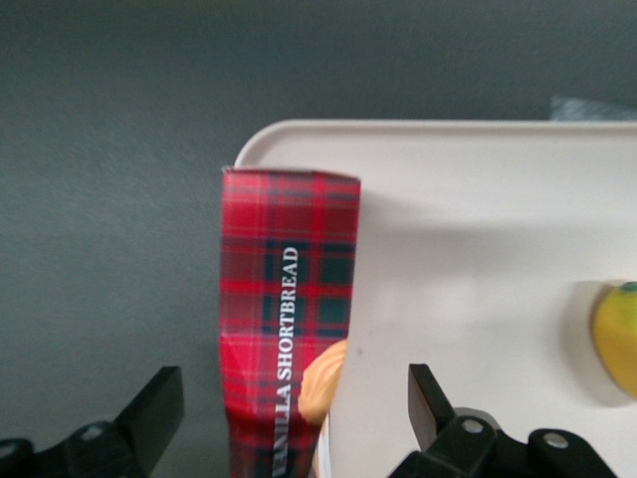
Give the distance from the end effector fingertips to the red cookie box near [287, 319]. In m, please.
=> 0.058 m
